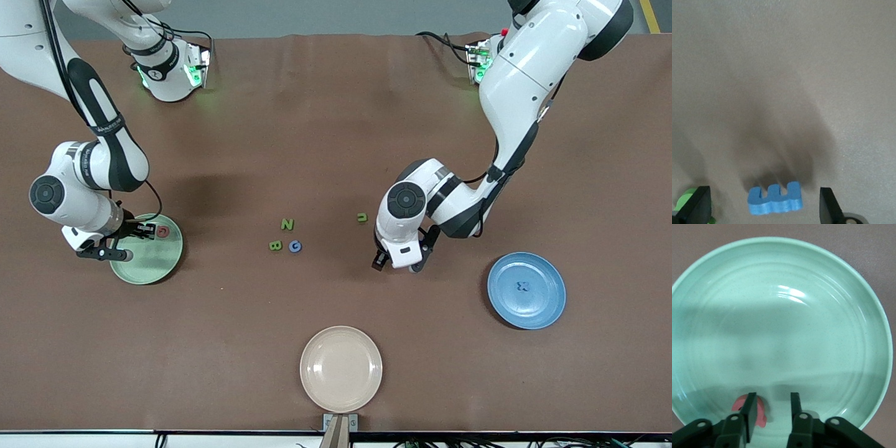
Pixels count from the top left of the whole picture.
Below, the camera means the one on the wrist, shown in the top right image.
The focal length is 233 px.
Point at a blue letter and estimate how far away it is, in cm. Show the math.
Location: (774, 198)
Endpoints: (747, 202), (800, 195)
Apparent size = √((800 - 747)² + (202 - 195)²) = 53 px
True size ≈ 3.4 cm
Distance = focal length · true size / apparent size = 233 · 3.4 / 53 = 14.9 cm
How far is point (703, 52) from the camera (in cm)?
15.3
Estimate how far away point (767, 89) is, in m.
0.156
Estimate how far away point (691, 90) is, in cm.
15.8
